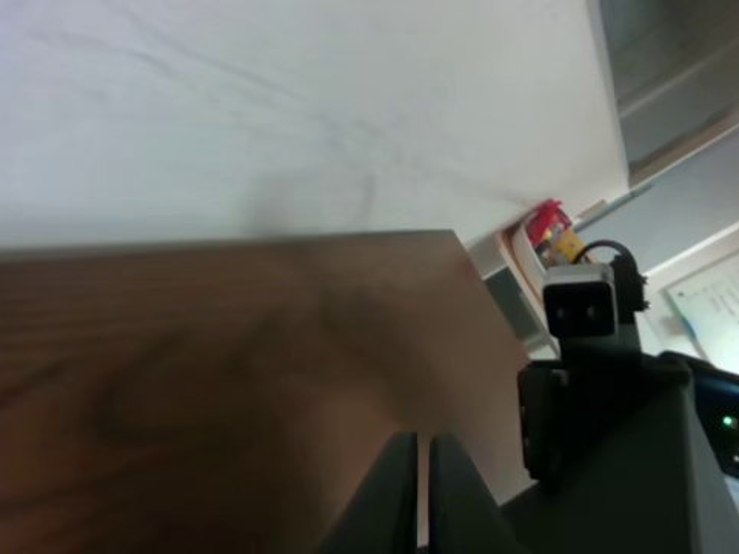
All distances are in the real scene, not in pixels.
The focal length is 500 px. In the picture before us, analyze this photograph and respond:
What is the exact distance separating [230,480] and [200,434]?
0.119 feet

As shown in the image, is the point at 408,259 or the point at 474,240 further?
the point at 474,240

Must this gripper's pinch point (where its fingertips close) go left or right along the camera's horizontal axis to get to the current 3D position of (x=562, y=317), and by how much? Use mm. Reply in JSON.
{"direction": "right", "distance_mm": 111}

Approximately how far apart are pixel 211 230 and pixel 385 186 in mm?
227

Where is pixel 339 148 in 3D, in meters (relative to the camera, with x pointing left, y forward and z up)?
(0.026, 0.455, 0.116)

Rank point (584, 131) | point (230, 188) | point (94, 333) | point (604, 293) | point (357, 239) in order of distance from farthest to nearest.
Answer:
point (584, 131), point (357, 239), point (230, 188), point (94, 333), point (604, 293)

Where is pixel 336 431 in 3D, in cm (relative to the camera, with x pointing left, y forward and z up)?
(2.8, 44.3, -13.6)

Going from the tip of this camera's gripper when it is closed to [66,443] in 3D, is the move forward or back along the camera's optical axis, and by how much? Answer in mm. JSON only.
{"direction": "forward", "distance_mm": 187}

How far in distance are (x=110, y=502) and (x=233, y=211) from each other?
246 mm

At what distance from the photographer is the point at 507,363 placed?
87.5 centimetres

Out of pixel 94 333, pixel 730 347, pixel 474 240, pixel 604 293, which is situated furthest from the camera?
pixel 730 347

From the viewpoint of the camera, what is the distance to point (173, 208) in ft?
1.31

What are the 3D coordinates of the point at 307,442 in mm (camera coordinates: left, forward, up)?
(49, 412, -134)

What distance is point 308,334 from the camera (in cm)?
48.8

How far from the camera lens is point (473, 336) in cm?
81.8

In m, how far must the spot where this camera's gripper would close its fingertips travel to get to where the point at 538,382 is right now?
0.23

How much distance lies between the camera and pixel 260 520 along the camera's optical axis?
341 millimetres

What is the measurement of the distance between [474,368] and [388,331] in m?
0.21

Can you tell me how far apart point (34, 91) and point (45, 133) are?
0.096 feet

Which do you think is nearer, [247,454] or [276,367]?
[247,454]

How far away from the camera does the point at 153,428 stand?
1.057ft

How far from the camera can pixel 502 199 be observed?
1.04 metres

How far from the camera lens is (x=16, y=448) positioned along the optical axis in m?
0.26

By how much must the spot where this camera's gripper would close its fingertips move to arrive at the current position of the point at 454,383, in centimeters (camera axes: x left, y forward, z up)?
(-10.8, 57.8, -11.2)

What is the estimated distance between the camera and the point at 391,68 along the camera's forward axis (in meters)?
0.39

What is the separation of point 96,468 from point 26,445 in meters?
0.04
